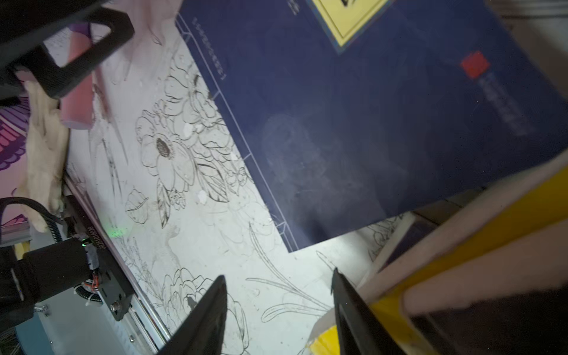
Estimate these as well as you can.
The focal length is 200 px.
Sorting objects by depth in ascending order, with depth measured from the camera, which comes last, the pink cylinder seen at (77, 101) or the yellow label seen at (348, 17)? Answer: the pink cylinder
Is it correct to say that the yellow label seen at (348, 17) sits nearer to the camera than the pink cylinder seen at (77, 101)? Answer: yes
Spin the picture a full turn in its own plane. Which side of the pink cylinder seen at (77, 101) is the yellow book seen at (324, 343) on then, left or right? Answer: right
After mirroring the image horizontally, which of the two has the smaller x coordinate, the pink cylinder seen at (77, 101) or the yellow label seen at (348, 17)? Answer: the yellow label
